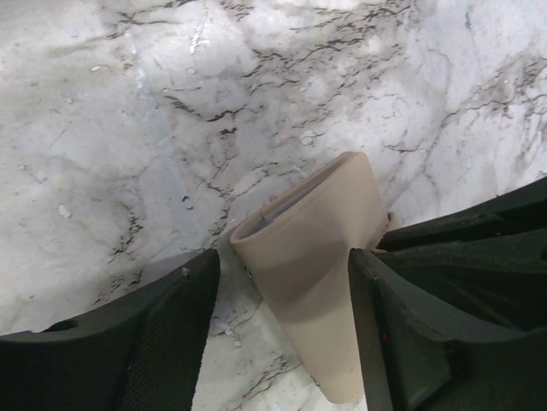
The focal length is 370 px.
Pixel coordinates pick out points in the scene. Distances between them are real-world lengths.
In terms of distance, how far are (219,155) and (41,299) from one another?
78 millimetres

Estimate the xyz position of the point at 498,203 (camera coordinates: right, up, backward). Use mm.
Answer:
(82, 1, -129)

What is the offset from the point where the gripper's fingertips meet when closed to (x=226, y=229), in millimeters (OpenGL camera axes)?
(-23, 10, -6)

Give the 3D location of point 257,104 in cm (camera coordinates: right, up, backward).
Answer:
(-0.6, 4.1, -15.2)

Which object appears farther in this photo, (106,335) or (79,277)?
(79,277)

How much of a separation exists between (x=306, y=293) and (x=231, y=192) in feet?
0.172

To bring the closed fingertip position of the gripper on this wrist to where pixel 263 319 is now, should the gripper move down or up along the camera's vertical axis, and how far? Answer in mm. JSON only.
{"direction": "down", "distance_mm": 33}

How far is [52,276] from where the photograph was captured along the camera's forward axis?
0.126m

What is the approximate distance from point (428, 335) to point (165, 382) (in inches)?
2.47

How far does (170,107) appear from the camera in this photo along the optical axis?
0.136m

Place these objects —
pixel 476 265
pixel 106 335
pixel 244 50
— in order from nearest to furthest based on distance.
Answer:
pixel 106 335 < pixel 476 265 < pixel 244 50

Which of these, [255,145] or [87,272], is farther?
[255,145]

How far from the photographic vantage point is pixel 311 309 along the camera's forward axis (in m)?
0.159

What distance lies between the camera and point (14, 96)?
0.114 metres

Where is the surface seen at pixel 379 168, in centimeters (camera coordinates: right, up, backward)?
(5.6, 2.0, -19.3)

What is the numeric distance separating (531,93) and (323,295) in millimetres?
232

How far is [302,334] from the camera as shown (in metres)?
0.163

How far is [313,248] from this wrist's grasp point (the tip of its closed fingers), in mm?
13

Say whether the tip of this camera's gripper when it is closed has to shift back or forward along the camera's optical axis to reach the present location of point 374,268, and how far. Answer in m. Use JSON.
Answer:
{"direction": "back", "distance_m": 0.034}

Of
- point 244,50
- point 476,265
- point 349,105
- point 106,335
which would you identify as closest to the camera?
point 106,335

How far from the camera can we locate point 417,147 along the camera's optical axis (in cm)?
20.6

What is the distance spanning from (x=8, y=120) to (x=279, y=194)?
0.318 feet

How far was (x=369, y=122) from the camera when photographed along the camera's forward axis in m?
0.185

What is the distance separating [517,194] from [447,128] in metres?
0.103

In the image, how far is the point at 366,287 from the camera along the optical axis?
10.9 cm

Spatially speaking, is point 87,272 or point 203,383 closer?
point 87,272

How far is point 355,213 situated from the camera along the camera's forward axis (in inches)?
6.36
